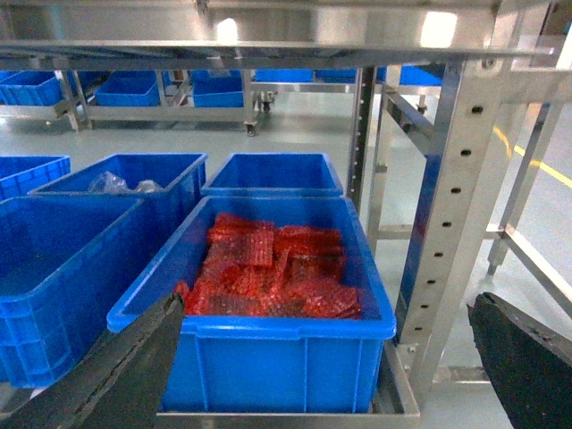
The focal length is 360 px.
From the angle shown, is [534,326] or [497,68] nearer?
[534,326]

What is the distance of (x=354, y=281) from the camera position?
25.42 inches

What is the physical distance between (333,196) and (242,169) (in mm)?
538

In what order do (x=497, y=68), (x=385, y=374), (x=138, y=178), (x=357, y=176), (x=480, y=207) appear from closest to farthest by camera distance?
(x=497, y=68)
(x=480, y=207)
(x=385, y=374)
(x=357, y=176)
(x=138, y=178)

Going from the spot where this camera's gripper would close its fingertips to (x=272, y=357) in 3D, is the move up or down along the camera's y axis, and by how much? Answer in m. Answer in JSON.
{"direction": "down", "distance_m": 0.140}

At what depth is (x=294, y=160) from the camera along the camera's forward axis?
131.2 centimetres

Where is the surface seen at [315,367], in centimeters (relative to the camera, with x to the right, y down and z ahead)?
(2.9, 18.1, 44.5)

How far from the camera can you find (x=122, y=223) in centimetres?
74.1

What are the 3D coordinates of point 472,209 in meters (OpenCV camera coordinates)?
(0.245, -0.017, 0.485)

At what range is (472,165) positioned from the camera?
16.46 inches

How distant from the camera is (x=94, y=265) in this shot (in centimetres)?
62.1

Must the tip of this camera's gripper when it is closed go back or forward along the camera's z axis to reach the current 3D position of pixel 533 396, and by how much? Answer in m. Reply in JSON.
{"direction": "back", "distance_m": 0.022}

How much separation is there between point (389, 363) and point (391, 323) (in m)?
0.17

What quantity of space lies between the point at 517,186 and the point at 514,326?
129.6cm

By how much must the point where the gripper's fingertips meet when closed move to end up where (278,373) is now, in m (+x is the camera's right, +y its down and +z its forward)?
(-0.026, 0.165, 0.344)

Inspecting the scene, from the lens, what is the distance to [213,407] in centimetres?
48.6

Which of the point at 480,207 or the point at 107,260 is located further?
the point at 107,260

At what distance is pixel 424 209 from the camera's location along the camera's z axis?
0.48 metres

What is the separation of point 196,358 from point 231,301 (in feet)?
0.46

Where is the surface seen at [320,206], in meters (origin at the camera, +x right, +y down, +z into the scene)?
(0.068, -0.039, 0.864)

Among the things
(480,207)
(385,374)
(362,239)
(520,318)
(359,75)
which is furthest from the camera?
(359,75)

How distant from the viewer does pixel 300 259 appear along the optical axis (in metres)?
0.76

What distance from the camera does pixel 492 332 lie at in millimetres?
90

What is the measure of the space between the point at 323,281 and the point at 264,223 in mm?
260

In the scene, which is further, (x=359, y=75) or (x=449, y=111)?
(x=359, y=75)

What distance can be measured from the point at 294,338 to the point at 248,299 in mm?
191

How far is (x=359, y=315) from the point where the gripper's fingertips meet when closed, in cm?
49.0
